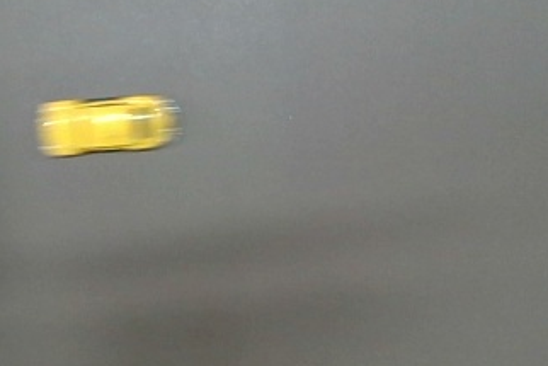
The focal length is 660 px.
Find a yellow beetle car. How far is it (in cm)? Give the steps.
Location: (131, 121)
Edges: (38, 130), (179, 120)
Size in the image = √((179 - 38)² + (130 - 120)²) = 141 px
Actual size ≈ 12.6 cm
Distance = focal length · actual size / size in the image = 660 · 12.6 / 141 = 59.0 cm
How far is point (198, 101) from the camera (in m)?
0.579
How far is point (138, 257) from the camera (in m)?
0.599
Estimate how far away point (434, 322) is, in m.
0.595
